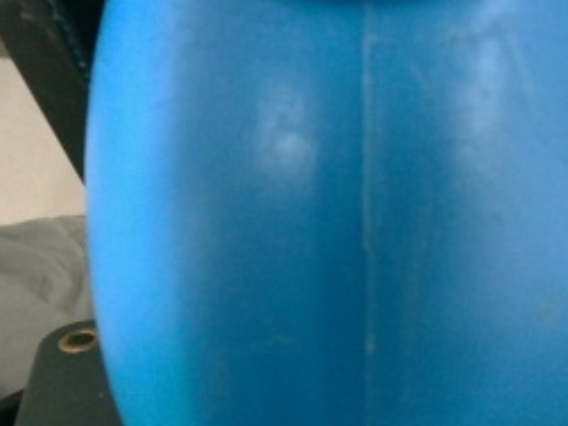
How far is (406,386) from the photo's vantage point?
5.2cm

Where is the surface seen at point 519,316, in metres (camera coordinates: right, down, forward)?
(0.025, 0.011, 0.051)

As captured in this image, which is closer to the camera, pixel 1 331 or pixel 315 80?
pixel 315 80

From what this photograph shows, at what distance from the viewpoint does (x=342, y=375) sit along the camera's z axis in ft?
0.172

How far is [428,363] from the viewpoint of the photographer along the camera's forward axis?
0.052m

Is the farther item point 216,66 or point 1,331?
point 1,331

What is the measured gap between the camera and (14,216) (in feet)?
3.689

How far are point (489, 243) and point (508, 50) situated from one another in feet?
0.061

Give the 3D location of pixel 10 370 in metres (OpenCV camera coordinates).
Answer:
(-0.212, 0.122, 0.376)

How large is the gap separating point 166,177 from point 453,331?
3.4cm

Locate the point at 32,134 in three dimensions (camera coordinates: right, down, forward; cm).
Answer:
(-63.9, -19.8, 125.1)

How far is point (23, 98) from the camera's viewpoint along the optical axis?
1.326 metres

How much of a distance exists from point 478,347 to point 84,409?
0.174 ft

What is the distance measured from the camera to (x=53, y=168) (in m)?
1.191

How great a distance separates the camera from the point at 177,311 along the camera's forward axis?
52 millimetres

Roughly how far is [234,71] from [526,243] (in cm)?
3.4

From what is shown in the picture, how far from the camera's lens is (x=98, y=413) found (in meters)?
0.067

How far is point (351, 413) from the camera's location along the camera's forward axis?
0.175 ft

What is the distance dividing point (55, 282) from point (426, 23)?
404 millimetres
